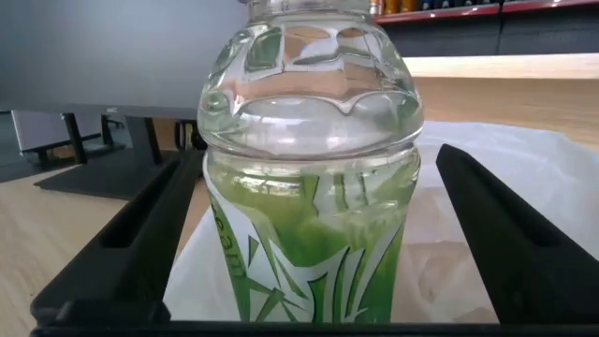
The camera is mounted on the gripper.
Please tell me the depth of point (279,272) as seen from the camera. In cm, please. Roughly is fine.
8cm

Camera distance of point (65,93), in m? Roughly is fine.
0.48m

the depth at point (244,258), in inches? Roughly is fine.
3in

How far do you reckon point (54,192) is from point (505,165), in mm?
545mm

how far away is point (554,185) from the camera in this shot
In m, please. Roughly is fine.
0.17m

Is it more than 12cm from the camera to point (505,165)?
yes

